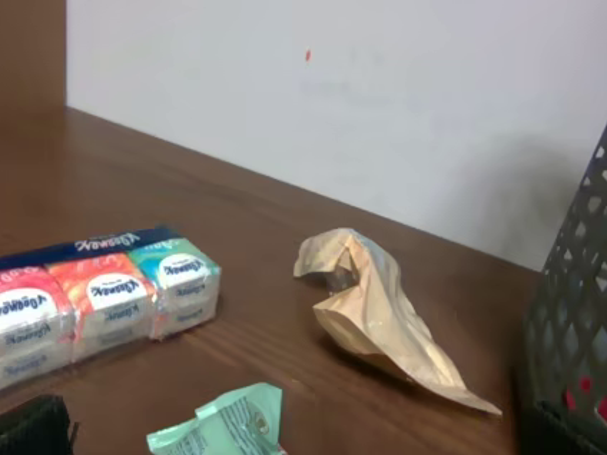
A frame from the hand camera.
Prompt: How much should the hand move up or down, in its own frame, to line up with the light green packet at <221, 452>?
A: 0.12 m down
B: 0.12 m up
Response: A

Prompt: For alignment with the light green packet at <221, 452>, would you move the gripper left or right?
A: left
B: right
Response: A

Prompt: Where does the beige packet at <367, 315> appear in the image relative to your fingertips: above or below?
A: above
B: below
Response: A

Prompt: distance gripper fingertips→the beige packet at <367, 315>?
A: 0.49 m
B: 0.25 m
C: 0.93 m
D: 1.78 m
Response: B

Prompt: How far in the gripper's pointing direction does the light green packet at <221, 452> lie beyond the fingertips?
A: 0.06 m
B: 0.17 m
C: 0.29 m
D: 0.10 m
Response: D

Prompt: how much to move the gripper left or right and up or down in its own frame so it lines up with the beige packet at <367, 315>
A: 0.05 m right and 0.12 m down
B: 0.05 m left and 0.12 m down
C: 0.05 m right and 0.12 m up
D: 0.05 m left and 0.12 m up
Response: A

